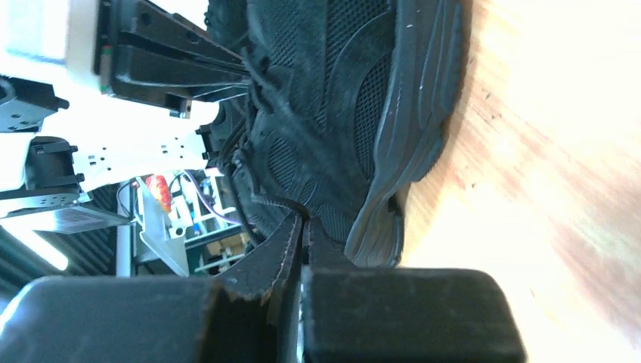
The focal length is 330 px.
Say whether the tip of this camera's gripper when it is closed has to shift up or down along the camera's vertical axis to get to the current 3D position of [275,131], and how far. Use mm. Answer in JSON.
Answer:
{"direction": "up", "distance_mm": 42}

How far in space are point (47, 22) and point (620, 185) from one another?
236 millimetres

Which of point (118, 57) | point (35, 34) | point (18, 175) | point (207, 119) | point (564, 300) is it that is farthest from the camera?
point (207, 119)

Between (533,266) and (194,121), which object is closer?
(533,266)

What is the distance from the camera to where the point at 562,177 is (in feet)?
0.35

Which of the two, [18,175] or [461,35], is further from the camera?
[18,175]

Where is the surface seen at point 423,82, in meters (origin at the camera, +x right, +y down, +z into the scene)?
(0.043, -0.039, 0.129)

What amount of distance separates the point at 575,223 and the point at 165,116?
574mm

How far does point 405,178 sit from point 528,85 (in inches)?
2.87

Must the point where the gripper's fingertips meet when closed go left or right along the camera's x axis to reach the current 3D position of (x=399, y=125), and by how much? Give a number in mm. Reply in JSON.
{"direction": "right", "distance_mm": 41}

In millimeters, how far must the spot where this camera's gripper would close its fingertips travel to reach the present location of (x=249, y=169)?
51

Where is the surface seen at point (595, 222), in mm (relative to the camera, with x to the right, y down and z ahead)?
(87, 13, 101)

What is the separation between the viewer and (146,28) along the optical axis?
0.20 meters

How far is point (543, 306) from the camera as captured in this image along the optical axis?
5.08 inches

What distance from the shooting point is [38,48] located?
0.15m

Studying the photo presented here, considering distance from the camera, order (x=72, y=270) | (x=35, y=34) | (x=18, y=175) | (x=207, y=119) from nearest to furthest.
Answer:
1. (x=35, y=34)
2. (x=18, y=175)
3. (x=207, y=119)
4. (x=72, y=270)

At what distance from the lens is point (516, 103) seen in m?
0.12

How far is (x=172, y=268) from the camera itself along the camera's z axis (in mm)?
1047

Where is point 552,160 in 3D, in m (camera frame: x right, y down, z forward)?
(0.079, -0.006, 0.108)

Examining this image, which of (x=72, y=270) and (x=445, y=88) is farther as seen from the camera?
(x=72, y=270)

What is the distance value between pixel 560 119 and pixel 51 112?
1.186 ft

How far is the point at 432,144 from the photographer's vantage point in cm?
15.7

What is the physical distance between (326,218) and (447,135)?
77mm

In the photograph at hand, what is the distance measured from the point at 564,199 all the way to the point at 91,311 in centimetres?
13.0

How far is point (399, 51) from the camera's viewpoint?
4.75 inches

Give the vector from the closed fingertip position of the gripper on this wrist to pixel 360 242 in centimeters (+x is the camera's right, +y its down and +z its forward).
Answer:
(3.2, 2.1, 5.1)

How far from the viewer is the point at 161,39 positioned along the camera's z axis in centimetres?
21.3
